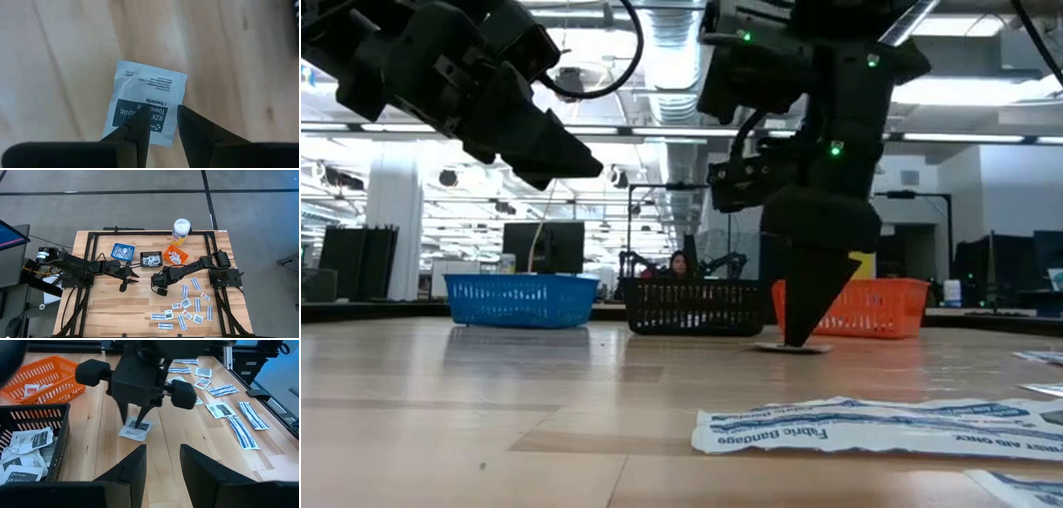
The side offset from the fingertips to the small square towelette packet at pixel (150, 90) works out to 10mm to the left.
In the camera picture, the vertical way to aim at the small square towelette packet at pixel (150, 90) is up.
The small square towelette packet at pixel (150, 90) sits 102mm from the camera.
